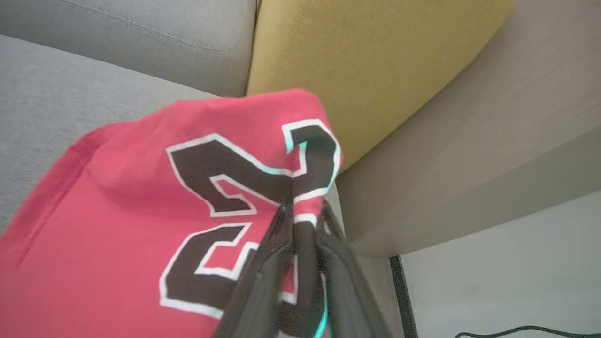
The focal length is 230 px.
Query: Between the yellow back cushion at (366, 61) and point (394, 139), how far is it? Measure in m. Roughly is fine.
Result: 0.20 m
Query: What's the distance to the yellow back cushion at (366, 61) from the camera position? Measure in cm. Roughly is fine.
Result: 33 cm
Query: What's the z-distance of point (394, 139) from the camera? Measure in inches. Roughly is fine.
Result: 19 in
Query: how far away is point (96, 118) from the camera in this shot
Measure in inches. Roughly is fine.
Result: 9 in
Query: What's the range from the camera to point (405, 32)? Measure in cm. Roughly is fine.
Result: 30 cm
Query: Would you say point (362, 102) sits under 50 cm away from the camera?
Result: yes
